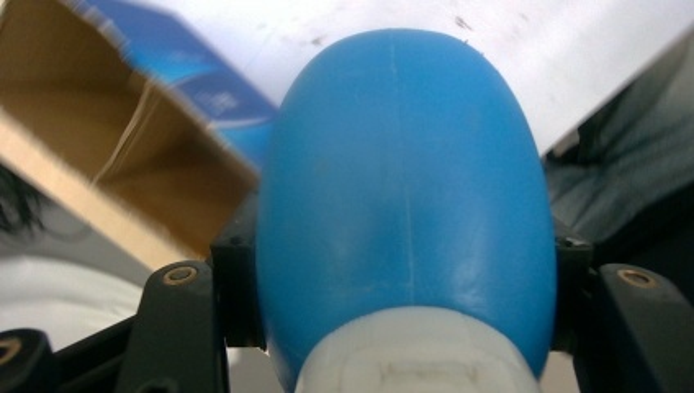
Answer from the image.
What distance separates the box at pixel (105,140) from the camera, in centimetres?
30.7 centimetres
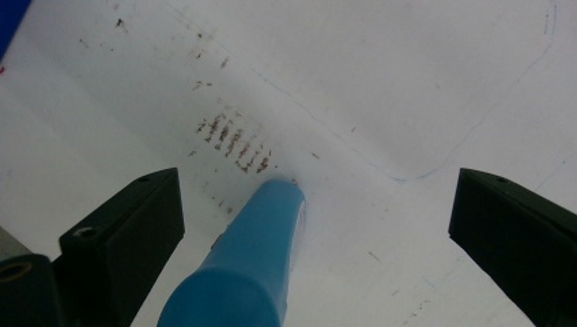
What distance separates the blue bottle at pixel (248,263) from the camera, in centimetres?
12.7 centimetres
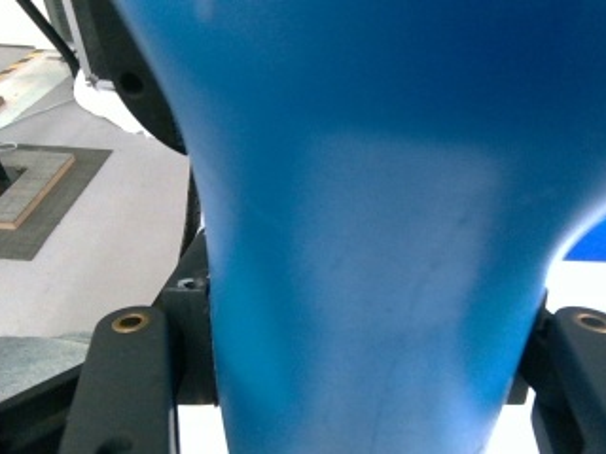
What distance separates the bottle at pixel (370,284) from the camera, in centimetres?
5.5 centimetres
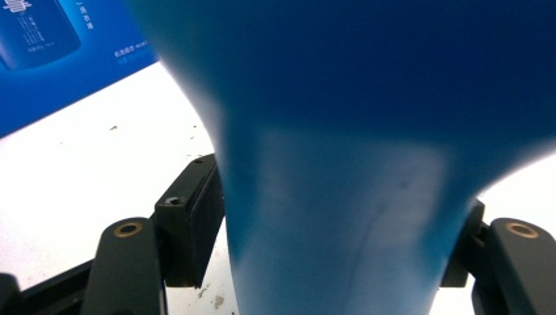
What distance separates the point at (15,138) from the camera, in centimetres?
25.4 centimetres
